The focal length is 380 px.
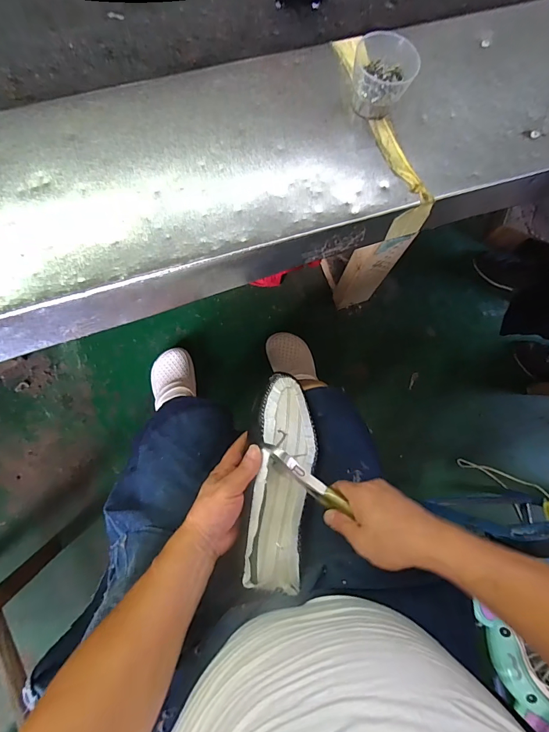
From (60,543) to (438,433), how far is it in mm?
1017

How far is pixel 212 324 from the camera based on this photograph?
1075 millimetres

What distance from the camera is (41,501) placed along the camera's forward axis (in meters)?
0.940

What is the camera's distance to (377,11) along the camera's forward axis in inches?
19.56

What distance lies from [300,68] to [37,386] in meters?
0.980

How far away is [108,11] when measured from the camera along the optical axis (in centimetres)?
47.2

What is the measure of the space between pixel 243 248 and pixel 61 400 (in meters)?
0.868

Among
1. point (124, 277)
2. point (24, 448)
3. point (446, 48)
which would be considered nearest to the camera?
point (124, 277)

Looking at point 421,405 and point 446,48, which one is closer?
point 446,48

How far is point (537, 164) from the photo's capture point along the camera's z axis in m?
0.404

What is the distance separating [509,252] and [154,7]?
3.640ft

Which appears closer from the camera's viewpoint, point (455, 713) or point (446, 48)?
point (455, 713)

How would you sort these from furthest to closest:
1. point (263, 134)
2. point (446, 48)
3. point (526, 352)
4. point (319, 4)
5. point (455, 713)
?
point (526, 352) > point (319, 4) > point (446, 48) > point (263, 134) > point (455, 713)

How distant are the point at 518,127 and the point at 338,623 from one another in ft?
1.793

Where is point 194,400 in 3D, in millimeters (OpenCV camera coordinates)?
(-110, 47, 515)

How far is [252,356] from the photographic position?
3.524ft

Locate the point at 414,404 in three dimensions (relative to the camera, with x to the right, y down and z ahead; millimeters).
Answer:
(392, 108, 1051)

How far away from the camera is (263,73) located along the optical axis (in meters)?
0.411

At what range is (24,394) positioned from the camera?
3.294 ft

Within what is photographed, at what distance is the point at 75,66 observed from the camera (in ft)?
1.488

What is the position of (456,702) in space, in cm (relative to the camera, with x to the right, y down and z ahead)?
(13.0, 24.1, 26.9)

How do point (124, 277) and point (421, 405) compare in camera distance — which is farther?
point (421, 405)

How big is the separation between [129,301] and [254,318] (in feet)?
2.390
